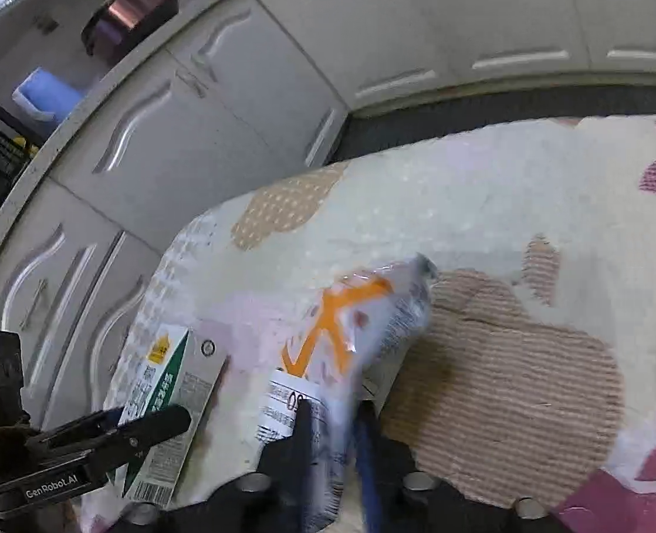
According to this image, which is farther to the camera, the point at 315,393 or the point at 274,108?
the point at 274,108

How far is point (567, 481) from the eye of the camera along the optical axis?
0.091m

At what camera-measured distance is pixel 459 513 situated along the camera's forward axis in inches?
2.31

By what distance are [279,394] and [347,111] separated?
4.496 feet

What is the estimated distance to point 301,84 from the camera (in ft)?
3.732

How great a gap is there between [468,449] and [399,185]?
162mm

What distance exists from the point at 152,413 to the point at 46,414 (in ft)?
1.965

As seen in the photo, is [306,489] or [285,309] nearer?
[306,489]

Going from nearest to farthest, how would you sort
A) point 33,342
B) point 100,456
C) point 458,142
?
point 100,456 → point 458,142 → point 33,342

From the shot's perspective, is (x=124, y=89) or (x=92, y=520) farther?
(x=124, y=89)

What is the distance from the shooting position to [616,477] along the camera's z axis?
0.079 m

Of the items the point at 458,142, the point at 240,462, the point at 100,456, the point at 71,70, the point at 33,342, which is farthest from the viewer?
the point at 71,70

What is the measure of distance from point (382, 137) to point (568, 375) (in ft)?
3.920

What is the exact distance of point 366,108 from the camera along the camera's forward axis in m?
1.303

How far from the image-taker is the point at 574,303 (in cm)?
12.6

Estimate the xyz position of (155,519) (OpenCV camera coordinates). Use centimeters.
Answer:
(-3.7, 5.1, 5.6)

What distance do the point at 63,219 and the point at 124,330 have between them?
0.274m

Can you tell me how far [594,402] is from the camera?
0.329 feet

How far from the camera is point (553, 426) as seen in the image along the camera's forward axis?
0.346ft

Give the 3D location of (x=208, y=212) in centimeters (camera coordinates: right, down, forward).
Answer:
(-13.0, -6.2, 38.2)

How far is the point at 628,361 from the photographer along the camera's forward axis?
100 millimetres

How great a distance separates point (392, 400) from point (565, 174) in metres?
0.148

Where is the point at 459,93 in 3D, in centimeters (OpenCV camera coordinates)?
(44.4, -61.2, 109.6)
